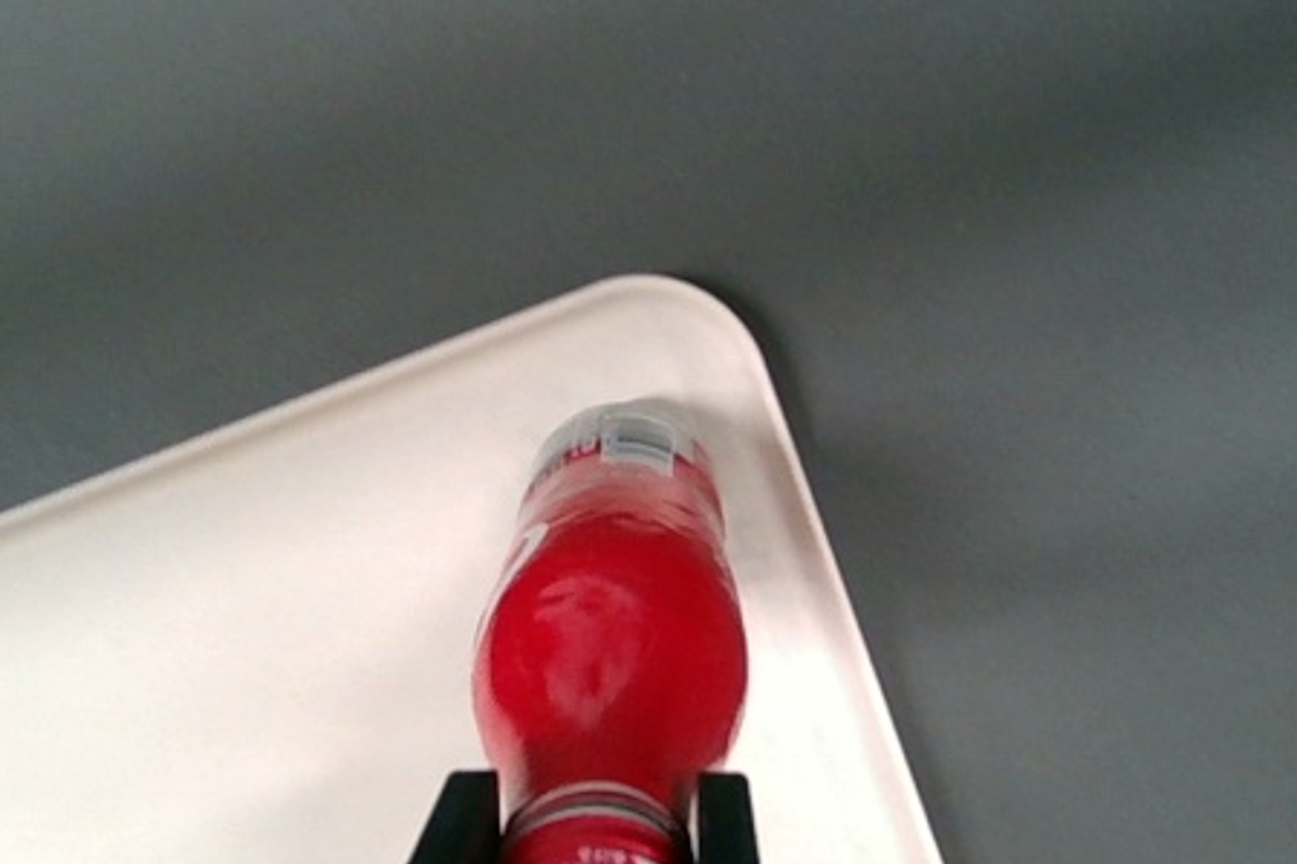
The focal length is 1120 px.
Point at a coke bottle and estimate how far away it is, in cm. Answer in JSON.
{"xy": [610, 645], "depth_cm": 17.7}
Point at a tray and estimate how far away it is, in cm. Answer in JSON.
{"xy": [88, 718], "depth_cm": 33.2}
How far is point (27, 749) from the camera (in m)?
0.33
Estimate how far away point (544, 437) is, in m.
0.31
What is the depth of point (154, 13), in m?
0.31
